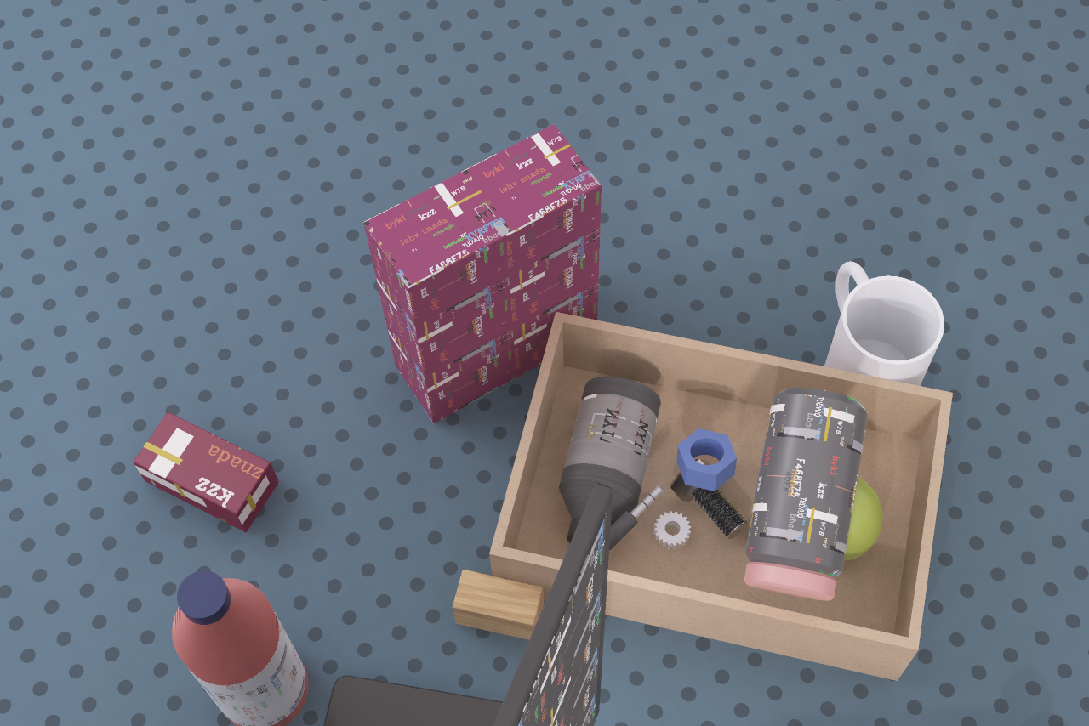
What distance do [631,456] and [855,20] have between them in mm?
505

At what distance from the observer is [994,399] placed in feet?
3.953

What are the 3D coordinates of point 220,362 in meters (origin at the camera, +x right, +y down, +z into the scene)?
(-0.260, 0.000, 1.231)

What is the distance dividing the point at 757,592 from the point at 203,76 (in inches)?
26.35

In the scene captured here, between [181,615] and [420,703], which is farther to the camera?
[420,703]

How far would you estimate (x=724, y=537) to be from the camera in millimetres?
1152

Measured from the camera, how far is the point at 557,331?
1.154 metres

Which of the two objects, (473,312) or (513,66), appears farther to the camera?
(513,66)

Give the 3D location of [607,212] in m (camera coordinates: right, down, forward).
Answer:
(0.053, -0.127, 1.291)

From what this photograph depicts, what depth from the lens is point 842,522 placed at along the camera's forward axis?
3.408 ft

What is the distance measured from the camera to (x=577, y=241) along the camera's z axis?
109.4 centimetres

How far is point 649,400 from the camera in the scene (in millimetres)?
1150

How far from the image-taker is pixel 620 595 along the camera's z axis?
108.3cm

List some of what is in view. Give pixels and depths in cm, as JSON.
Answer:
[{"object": "box", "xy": [207, 472], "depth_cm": 114.4}, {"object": "plug", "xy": [630, 517], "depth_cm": 110.3}]

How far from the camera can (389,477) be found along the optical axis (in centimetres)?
118.2

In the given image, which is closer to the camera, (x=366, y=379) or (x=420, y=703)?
(x=420, y=703)

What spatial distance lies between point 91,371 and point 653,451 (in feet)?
1.491

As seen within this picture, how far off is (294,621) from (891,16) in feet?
2.468
